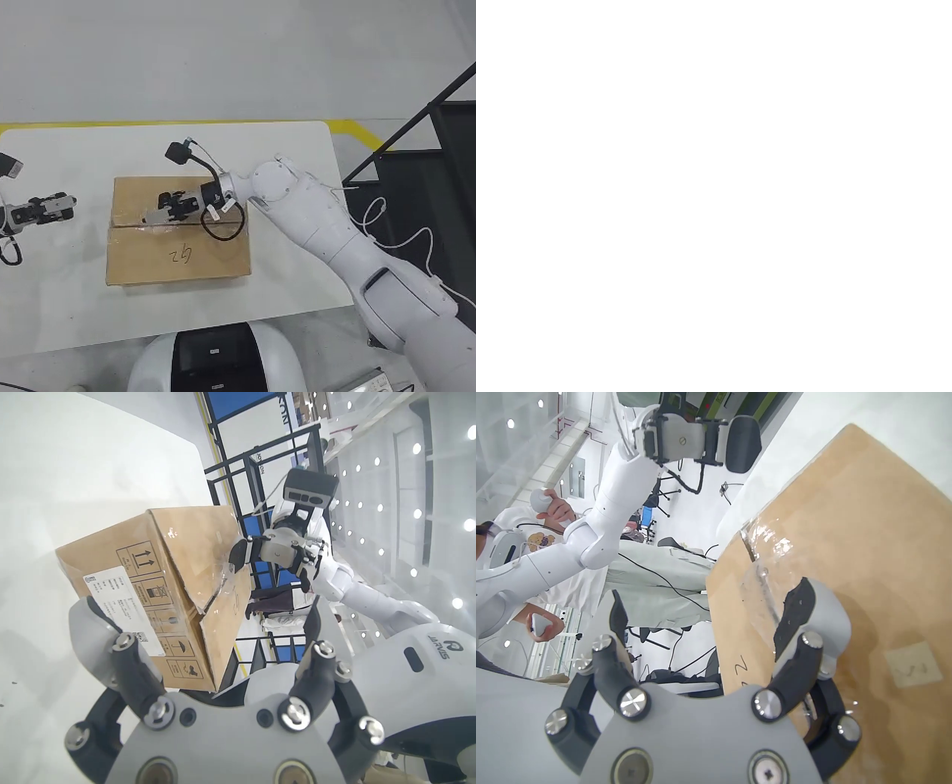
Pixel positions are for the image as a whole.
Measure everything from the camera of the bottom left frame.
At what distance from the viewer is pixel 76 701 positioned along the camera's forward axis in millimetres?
203

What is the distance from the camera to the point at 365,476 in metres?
4.849

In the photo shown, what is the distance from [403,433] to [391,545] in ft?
8.453

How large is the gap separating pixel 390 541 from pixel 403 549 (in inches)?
13.79

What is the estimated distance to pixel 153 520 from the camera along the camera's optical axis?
0.543 ft

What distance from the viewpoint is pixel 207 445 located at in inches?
95.77

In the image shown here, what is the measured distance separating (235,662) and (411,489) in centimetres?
543.7

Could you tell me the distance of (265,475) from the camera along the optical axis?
2758mm

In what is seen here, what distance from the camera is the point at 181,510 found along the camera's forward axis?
0.209 metres

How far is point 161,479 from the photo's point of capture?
1.462ft

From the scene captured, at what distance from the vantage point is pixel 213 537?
0.280m

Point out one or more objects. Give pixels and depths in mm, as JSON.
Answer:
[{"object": "box", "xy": [155, 584], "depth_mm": 191}]

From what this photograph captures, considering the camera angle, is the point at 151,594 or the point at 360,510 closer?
the point at 151,594

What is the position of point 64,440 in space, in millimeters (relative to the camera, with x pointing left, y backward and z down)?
(256, -227, -220)

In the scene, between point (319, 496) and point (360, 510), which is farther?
point (360, 510)

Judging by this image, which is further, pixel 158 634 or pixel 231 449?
pixel 231 449

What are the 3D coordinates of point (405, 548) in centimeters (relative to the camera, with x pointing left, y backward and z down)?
(-403.0, -432.4, -96.4)

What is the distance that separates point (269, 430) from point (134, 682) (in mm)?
3350
